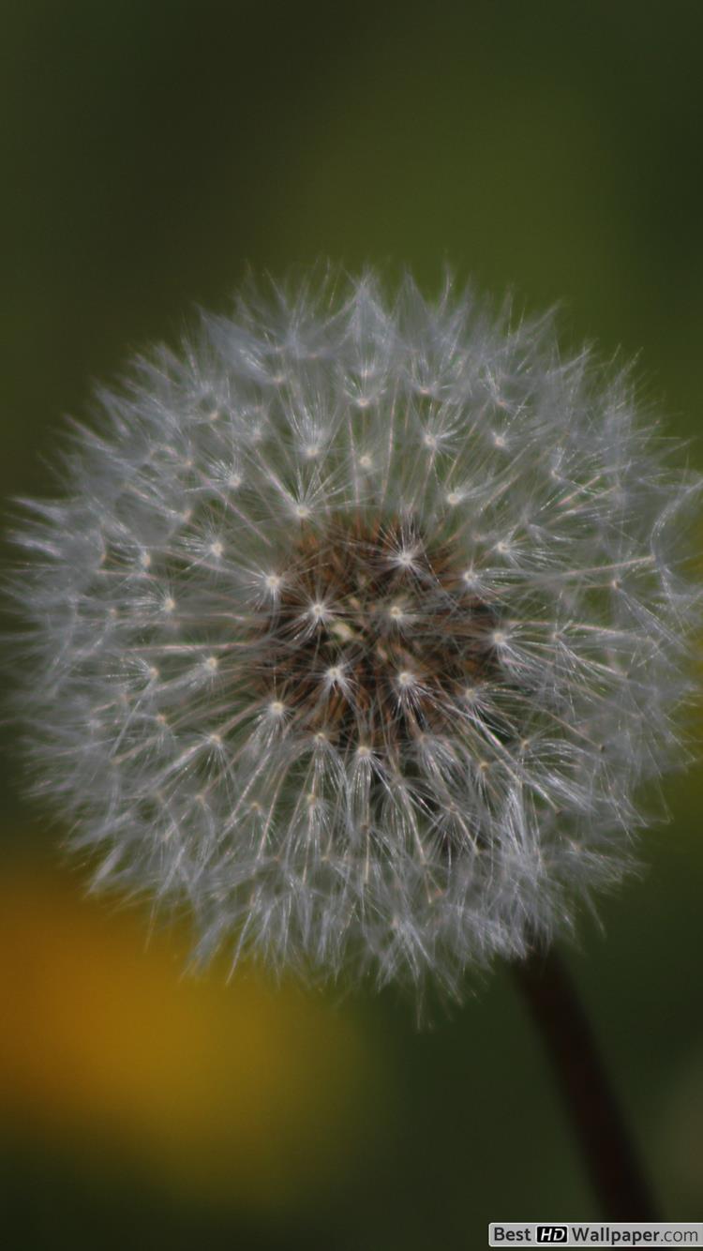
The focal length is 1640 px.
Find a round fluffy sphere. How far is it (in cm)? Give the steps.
Location: (358, 631)
Opposite edges: (298, 966), (413, 285)
Apparent span = √((413 - 298)² + (966 - 285)²) = 691 px
Real span ≈ 4.3 cm
Distance = focal length · real span / apparent span = 1640 · 4.3 / 691 = 10.2 cm
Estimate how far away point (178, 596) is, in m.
0.104
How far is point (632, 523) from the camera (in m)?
0.103
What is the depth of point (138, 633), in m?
0.106
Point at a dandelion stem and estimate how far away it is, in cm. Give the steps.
Location: (586, 1089)
Opposite edges: (535, 951), (633, 1218)
Apparent span = √((633 - 535)² + (1218 - 951)²) = 284 px
Real span ≈ 2.0 cm
Distance = focal length · real span / apparent span = 1640 · 2.0 / 284 = 11.5 cm
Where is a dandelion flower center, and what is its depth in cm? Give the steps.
Location: (374, 637)
Opposite edges: (357, 519), (395, 764)
Apparent span = √((395 - 357)² + (764 - 519)²) = 248 px
Real span ≈ 1.5 cm
Distance = focal length · real span / apparent span = 1640 · 1.5 / 248 = 9.9 cm
